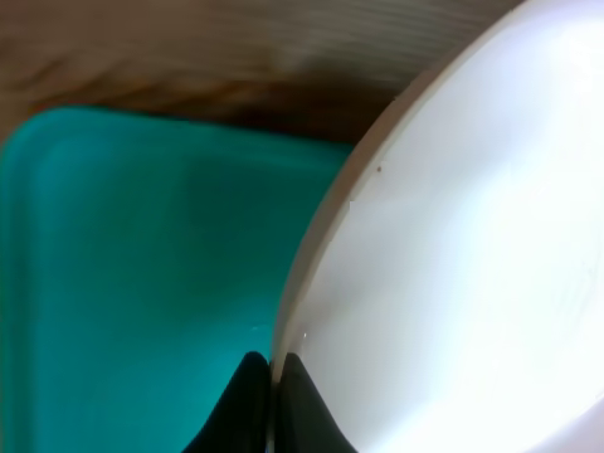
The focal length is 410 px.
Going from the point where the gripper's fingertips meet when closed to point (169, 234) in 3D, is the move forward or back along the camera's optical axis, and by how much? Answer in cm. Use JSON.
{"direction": "forward", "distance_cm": 14.6}

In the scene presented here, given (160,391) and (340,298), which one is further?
(160,391)

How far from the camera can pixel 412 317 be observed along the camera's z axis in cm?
10.0

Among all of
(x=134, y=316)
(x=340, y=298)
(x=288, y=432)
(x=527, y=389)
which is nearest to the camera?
(x=288, y=432)

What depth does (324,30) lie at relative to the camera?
0.730 feet

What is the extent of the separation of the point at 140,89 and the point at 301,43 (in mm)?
93

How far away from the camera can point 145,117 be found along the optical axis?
0.222m

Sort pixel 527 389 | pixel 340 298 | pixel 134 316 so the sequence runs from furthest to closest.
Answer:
pixel 134 316 > pixel 527 389 > pixel 340 298

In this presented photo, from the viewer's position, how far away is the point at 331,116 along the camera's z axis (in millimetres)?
235

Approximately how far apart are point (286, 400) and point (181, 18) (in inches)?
8.31

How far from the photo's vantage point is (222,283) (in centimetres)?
25.2

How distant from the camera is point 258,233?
24.6cm

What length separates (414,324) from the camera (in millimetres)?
101

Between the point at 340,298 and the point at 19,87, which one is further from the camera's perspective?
the point at 19,87

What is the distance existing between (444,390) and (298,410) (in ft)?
0.214

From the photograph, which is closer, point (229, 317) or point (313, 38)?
point (313, 38)

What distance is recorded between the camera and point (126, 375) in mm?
261

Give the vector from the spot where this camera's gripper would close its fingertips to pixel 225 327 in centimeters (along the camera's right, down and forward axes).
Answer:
(-4.1, 3.1, 16.5)

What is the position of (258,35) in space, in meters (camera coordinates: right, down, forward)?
(-0.024, -0.103, 0.220)

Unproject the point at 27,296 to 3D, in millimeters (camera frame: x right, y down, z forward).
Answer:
(-171, 43, 240)

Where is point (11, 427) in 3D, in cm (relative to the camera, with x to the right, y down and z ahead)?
(-19.8, 13.7, 26.1)

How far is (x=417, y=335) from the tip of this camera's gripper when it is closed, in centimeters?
3.8

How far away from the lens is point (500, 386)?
12.3 centimetres

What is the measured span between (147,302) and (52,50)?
0.154 m

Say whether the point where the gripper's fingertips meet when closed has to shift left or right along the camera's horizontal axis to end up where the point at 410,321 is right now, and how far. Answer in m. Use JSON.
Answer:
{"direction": "right", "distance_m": 0.034}

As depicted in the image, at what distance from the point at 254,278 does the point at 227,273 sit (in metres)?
0.017
